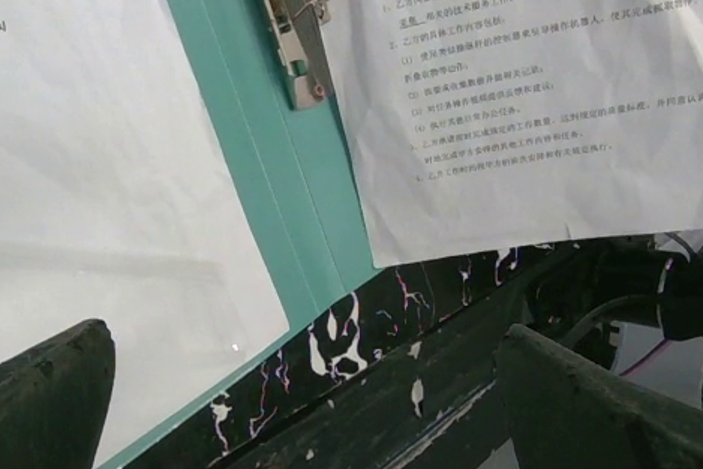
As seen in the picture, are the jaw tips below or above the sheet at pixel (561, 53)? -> below
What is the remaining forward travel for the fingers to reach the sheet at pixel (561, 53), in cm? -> around 18.4 cm
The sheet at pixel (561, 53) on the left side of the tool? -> no
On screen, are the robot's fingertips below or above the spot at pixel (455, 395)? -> above
